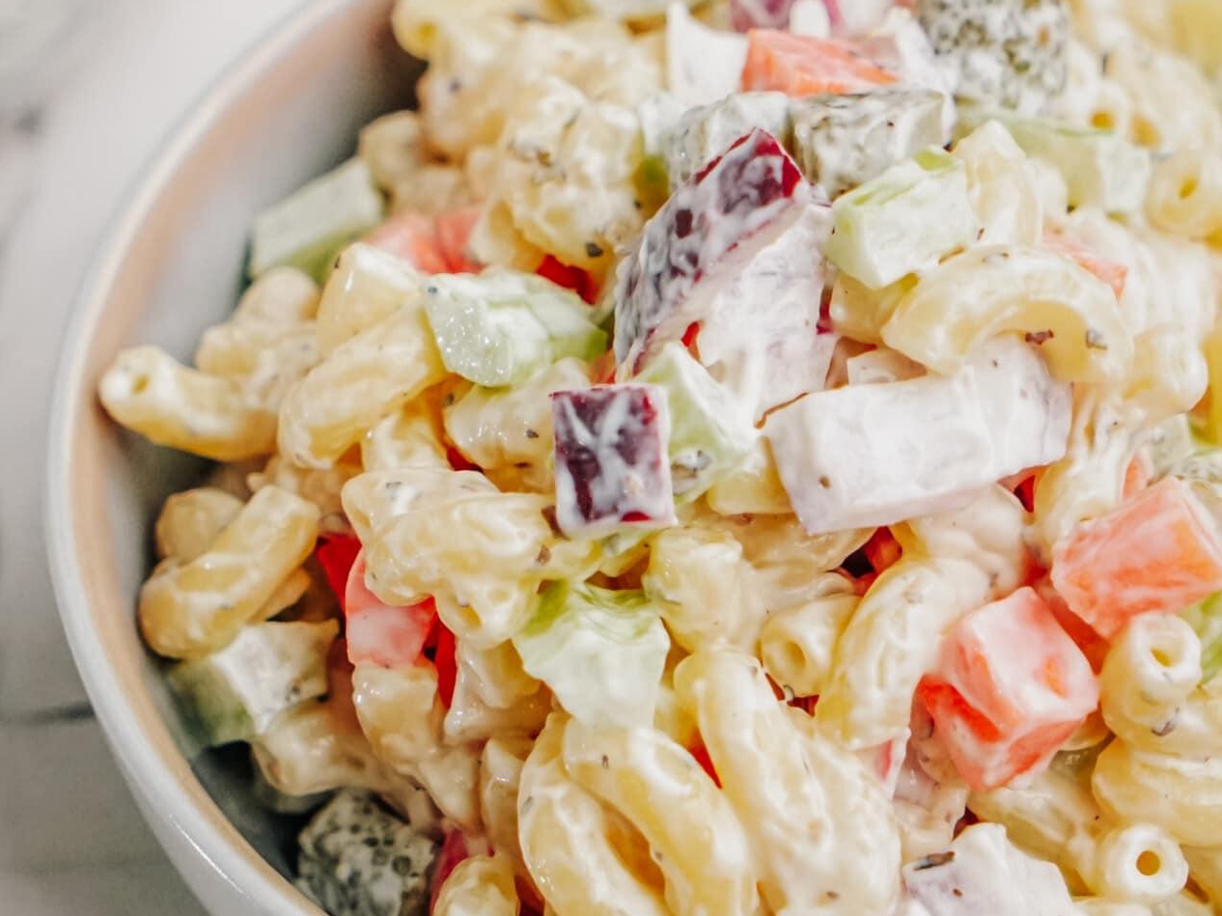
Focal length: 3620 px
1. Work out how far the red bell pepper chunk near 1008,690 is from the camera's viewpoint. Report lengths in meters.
The camera is 0.329 m from the red bell pepper chunk near 1008,690.
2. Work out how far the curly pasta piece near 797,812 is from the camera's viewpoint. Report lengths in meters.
The camera is 0.326 m from the curly pasta piece near 797,812.
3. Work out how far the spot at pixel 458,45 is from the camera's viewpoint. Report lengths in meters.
The camera is 0.384 m from the spot at pixel 458,45.
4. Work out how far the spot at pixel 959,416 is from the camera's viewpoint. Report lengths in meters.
The camera is 0.335 m from the spot at pixel 959,416.
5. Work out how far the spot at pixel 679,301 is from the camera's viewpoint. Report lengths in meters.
The camera is 0.331 m from the spot at pixel 679,301.
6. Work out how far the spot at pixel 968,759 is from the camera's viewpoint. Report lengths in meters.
The camera is 0.335 m from the spot at pixel 968,759.
